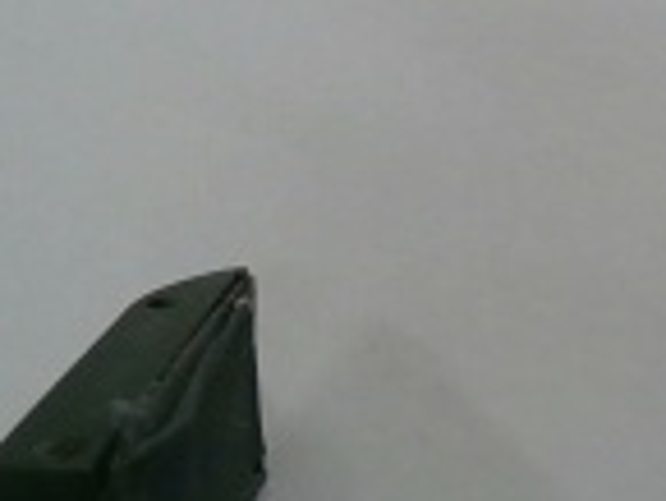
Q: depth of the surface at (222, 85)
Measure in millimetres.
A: The surface at (222, 85) sits about 141 millimetres away.
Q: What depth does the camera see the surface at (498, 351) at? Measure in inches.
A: Maybe 4.4 inches.
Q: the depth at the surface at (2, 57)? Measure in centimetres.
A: That's 15.1 centimetres.
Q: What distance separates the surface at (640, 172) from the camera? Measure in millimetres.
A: About 122 millimetres from the camera.
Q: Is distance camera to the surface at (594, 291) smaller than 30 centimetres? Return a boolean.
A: true
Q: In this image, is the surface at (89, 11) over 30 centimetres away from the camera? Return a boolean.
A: false
